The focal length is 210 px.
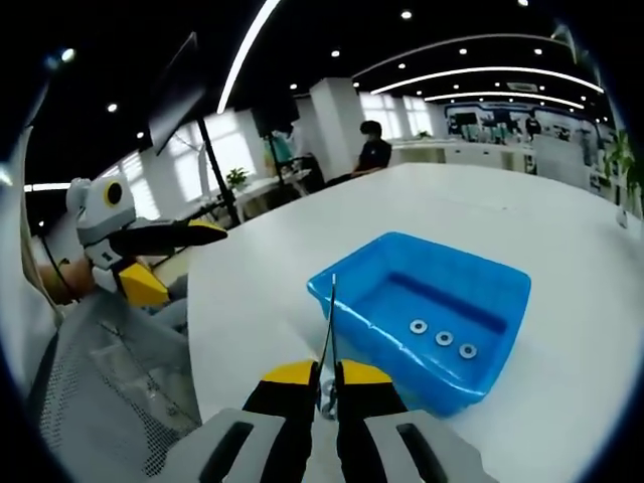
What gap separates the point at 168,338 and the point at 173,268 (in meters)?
3.452

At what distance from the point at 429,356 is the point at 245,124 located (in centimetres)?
443.6

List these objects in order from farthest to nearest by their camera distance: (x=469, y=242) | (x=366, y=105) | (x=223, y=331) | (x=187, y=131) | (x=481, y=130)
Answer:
1. (x=366, y=105)
2. (x=481, y=130)
3. (x=187, y=131)
4. (x=469, y=242)
5. (x=223, y=331)

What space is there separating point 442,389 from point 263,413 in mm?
97

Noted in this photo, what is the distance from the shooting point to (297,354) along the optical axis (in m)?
0.185

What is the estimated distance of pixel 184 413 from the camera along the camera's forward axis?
145 millimetres

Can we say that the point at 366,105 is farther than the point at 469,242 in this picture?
Yes

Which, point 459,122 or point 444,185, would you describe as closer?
point 444,185

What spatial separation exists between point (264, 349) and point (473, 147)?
264.0 cm

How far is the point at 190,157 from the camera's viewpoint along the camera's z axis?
2.990 metres

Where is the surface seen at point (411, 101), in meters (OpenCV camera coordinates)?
(2.400, -4.378, 4.367)

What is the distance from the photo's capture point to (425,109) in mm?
4593

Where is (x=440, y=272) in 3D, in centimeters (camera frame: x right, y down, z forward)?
(11.5, 1.4, 19.0)

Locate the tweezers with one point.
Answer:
(329, 322)

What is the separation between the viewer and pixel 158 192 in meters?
2.875

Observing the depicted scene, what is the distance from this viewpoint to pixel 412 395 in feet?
0.397

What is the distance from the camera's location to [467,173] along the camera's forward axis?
636 millimetres

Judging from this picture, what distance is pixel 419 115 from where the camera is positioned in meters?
4.576
